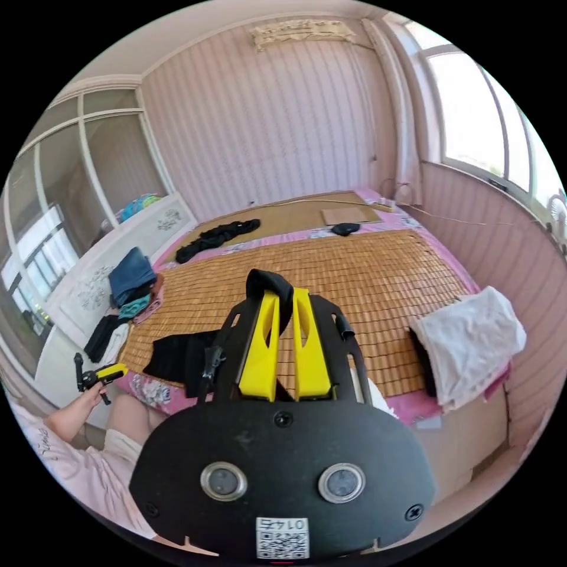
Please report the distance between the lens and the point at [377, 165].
Around 1.33 meters.
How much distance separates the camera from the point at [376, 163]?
Around 1.32 meters.
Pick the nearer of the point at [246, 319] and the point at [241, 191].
The point at [246, 319].
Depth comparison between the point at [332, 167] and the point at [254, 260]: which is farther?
The point at [332, 167].
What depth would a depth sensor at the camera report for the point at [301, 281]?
Around 0.70 meters.
